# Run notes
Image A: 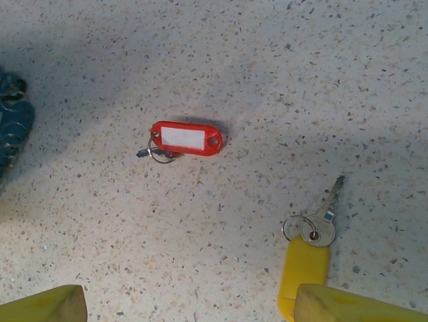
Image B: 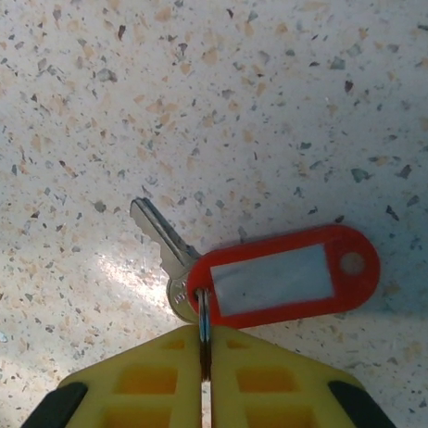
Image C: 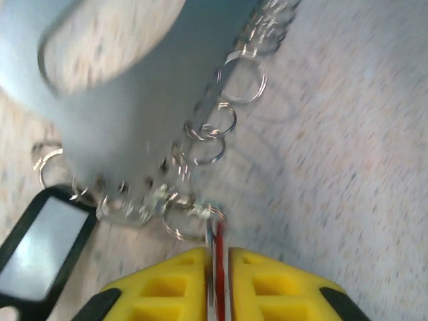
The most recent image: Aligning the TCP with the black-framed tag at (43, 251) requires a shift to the left.
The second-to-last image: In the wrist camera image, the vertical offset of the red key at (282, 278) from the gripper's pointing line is 1.3 cm up.
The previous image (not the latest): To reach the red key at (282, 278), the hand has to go right.
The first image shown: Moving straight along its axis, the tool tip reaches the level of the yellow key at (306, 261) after 7.1 cm.
